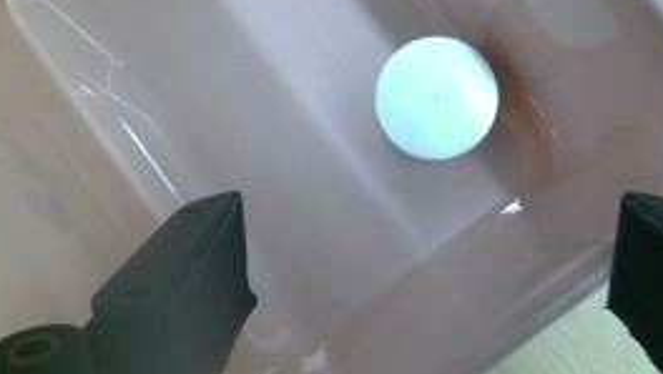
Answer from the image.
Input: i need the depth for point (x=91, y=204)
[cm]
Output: 20.3cm.
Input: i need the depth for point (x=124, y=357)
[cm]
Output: 6.8cm.
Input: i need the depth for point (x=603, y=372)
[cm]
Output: 22.3cm.
